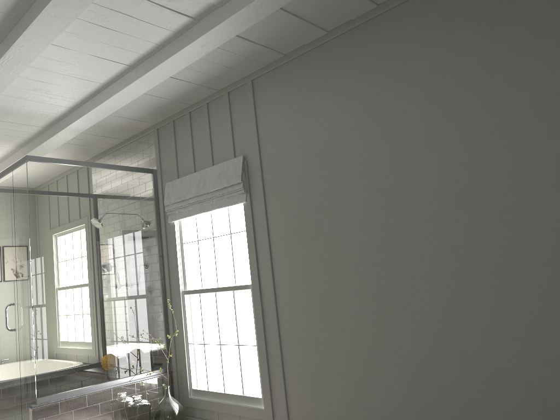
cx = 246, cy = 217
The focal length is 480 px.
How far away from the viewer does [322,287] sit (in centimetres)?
323

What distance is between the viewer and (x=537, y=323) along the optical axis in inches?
91.6

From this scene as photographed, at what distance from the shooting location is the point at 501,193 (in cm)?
246

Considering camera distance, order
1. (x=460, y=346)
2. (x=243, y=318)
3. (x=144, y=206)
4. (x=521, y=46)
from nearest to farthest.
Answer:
(x=521, y=46)
(x=460, y=346)
(x=243, y=318)
(x=144, y=206)

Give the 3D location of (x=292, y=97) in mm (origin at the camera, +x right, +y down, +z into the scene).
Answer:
(331, -862, 3457)

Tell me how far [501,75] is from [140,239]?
3149 millimetres

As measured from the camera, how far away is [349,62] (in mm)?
3121

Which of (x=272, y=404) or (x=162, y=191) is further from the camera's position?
(x=162, y=191)

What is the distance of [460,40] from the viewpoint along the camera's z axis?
2620 mm

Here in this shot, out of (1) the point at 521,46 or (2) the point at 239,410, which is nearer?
(1) the point at 521,46

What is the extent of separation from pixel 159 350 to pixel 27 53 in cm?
270

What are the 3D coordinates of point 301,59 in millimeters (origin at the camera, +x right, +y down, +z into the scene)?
(388, -1115, 3406)

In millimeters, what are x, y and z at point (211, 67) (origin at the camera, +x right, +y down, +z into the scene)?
(-255, -1106, 3562)

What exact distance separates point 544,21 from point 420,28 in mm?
644

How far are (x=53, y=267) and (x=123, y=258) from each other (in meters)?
0.64

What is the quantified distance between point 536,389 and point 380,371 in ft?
2.75

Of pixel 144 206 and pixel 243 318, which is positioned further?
pixel 144 206

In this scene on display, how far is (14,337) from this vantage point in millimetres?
3928

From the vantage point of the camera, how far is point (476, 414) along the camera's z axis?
2521 millimetres

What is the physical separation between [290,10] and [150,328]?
290 centimetres

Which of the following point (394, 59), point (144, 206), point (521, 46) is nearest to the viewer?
point (521, 46)

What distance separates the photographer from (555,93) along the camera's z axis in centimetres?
230

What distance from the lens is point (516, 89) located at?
2418 mm
